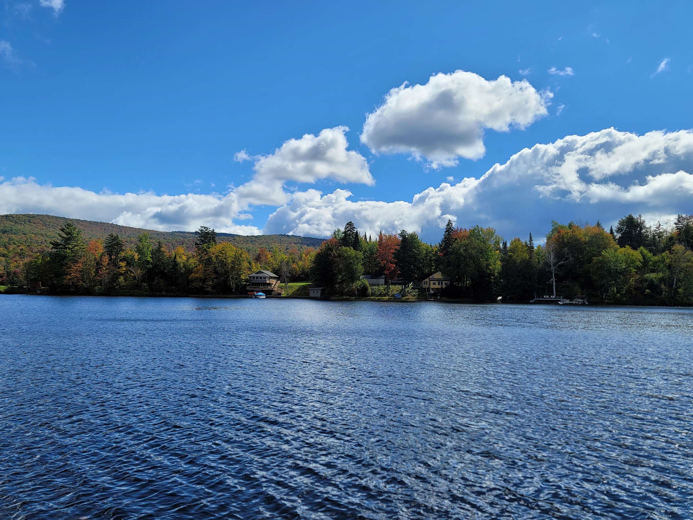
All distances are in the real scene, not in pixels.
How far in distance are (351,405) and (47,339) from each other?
135 ft

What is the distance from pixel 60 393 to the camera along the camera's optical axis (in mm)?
23875

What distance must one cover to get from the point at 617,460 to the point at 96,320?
74.9m

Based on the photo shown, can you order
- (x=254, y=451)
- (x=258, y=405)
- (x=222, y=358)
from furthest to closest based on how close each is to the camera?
(x=222, y=358), (x=258, y=405), (x=254, y=451)

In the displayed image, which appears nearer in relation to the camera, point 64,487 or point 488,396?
point 64,487

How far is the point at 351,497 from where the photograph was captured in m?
13.0

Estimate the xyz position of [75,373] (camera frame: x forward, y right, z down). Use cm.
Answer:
(2923, -1968, 828)

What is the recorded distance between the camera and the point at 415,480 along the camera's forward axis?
1425 cm

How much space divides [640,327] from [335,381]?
5914 cm

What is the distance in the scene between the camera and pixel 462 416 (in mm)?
21228

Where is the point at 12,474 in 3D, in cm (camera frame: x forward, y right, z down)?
(1386, -1156, 744)

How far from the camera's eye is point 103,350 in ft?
128

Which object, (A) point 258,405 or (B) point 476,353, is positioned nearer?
(A) point 258,405

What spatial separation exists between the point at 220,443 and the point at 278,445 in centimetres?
245

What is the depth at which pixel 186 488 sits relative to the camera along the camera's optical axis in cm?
1331

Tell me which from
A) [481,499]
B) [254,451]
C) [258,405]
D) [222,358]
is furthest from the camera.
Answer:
[222,358]

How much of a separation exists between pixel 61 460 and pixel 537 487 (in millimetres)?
17096

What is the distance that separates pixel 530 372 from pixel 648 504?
2004cm

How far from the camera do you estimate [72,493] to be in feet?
41.8

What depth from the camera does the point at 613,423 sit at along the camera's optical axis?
20.5 meters

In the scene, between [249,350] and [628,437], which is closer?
[628,437]

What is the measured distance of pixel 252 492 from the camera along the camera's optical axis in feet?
43.2

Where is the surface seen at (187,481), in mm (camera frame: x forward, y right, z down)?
(13773, -5413, 7527)
